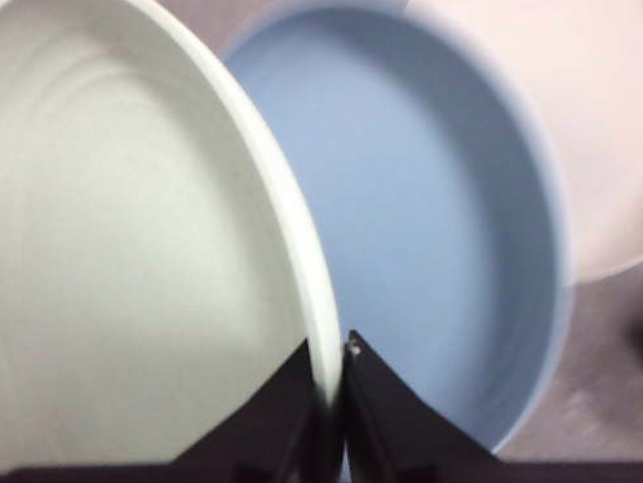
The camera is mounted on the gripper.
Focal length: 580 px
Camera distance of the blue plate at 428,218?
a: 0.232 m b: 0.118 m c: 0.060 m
a
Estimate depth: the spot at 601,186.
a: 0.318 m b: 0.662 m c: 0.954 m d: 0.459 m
a
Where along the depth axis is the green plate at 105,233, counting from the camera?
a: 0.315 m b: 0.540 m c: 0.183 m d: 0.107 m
c
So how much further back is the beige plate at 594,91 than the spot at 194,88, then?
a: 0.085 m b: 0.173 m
b
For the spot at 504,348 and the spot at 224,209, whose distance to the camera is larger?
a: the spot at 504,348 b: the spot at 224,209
a
